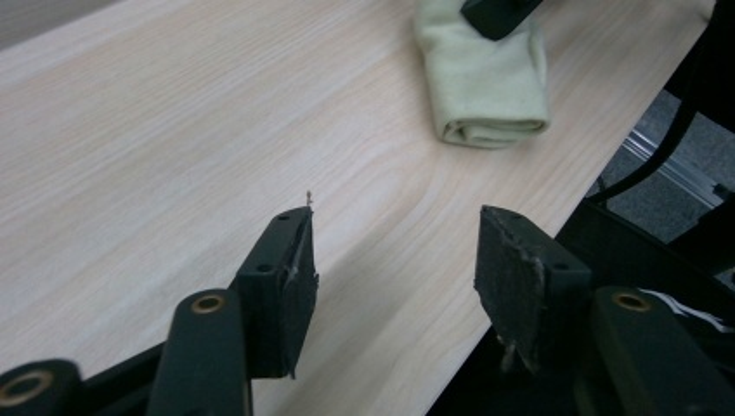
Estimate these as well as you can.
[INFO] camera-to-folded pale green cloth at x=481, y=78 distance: 16.3 cm
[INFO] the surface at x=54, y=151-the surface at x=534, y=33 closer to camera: the surface at x=54, y=151
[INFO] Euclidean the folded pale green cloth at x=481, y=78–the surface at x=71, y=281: 17.0 cm
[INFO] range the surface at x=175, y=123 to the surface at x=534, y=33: 16.7 cm
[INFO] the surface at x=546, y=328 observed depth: 6.8 cm
